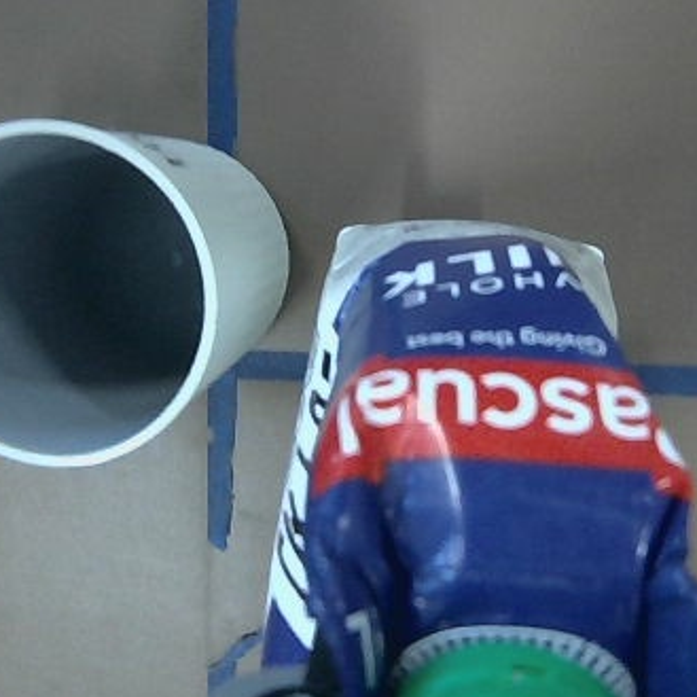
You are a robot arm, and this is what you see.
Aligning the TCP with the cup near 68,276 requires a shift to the left.
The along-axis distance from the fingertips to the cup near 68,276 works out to 17 centimeters.
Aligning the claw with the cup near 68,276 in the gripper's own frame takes 12 centimeters left and 4 centimeters up.
